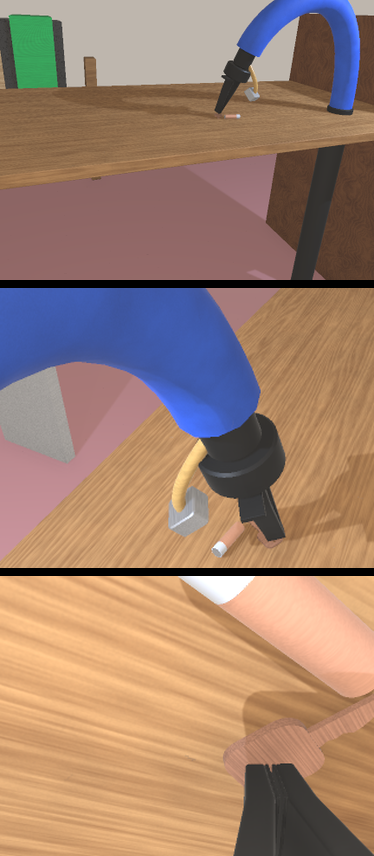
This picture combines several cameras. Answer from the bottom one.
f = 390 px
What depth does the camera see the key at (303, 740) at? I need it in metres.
Close to 0.11 m.
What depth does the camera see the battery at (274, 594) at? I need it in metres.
Close to 0.07 m.
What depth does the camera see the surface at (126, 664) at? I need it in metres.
Close to 0.09 m.
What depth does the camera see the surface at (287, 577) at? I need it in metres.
Close to 0.07 m.
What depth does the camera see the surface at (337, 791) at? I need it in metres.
Close to 0.13 m.
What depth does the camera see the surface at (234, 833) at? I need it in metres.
Close to 0.14 m.
